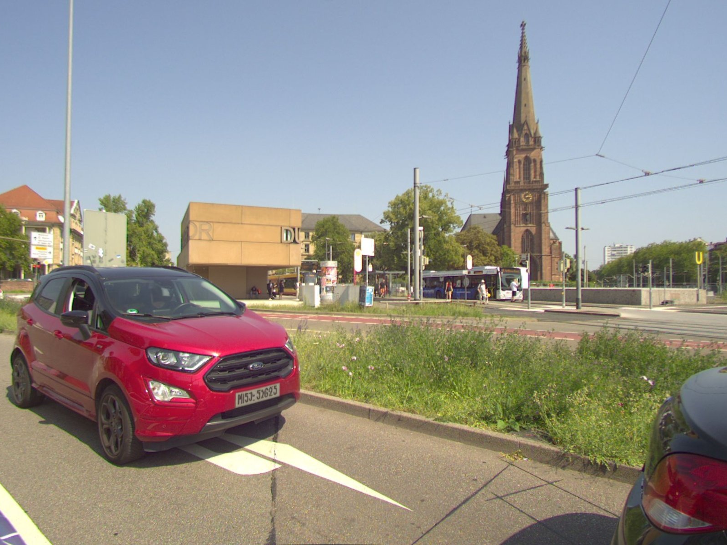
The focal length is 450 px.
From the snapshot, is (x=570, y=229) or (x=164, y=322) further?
(x=570, y=229)

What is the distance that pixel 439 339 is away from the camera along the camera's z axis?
7.26 meters

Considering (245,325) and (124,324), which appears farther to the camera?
(245,325)

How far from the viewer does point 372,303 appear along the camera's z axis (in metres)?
20.9

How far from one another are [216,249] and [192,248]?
1.81 metres

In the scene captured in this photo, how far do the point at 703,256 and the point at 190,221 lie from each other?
1691 inches

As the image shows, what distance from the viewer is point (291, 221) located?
124 feet

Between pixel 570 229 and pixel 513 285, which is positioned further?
pixel 513 285

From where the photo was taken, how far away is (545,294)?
46575 mm

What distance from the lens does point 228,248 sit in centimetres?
3545

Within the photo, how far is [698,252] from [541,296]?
1294 centimetres

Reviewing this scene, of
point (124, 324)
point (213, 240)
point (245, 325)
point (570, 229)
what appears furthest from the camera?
point (213, 240)

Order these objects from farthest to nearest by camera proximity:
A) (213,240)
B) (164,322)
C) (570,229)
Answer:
(213,240) → (570,229) → (164,322)

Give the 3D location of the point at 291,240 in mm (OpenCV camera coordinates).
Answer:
(-6138, -2618, 37699)

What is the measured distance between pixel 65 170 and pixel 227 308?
11633 millimetres

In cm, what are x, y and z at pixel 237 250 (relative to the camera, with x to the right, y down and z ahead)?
(-1018, -176, 3573)

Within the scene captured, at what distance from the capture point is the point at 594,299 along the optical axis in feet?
137

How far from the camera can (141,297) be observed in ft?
20.3

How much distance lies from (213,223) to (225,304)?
32.0 m

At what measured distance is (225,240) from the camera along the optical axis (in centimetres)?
3535

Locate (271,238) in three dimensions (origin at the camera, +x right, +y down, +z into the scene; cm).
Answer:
(-765, -271, 3694)

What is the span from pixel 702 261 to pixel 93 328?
4820cm

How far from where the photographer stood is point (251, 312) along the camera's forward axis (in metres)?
4.66
